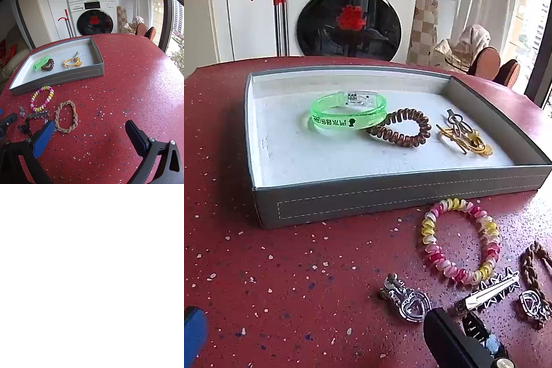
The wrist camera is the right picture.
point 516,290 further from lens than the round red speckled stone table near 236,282 yes
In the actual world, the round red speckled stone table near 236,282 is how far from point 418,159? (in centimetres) Roughly 17.8 centimetres.
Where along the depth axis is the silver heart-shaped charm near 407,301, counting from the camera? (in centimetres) Maybe 13.1 centimetres.
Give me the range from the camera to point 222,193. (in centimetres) Roughly 17.4 centimetres.
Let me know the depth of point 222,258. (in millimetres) About 135 millimetres from the camera.
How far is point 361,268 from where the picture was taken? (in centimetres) Around 14.8 centimetres.
